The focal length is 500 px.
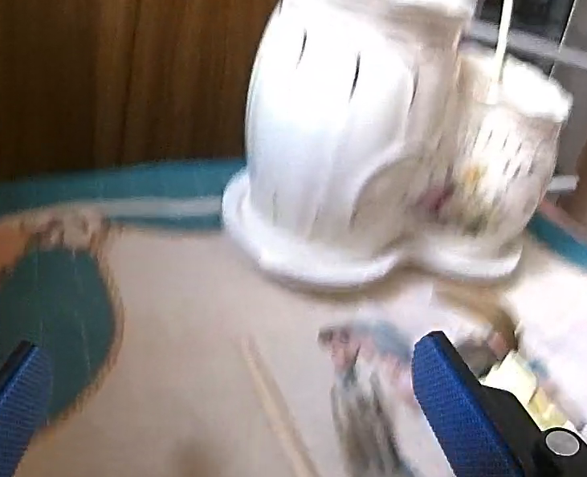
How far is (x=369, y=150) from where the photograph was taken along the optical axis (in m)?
0.19

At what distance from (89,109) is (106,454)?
334 mm

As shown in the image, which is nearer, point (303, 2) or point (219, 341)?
point (303, 2)

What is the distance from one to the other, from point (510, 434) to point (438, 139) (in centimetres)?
14.6

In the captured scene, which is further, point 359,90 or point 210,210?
point 210,210

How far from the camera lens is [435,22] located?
0.557 ft

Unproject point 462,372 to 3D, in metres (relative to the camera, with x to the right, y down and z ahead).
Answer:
(0.036, 0.028, 0.098)

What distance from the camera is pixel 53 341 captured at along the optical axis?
0.609 ft

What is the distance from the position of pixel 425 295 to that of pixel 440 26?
0.15 metres

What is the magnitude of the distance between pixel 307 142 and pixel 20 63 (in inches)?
11.66

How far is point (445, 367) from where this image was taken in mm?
101

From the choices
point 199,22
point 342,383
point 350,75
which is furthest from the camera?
point 199,22

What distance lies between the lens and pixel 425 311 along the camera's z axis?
259 mm

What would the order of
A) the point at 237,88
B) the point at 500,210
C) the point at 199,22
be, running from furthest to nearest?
the point at 237,88, the point at 199,22, the point at 500,210

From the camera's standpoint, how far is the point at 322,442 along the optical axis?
185 millimetres

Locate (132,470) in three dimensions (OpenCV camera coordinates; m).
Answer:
(-0.055, 0.083, 0.155)

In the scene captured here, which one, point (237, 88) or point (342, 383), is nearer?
point (342, 383)

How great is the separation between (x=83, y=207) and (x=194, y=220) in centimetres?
6.2

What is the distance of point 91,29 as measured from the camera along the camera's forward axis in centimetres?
35.8

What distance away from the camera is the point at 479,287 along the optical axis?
0.29 meters

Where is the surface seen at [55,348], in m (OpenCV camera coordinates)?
(-0.097, 0.047, 0.183)

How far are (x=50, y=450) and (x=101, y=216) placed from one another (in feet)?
0.44

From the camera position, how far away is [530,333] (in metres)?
0.26
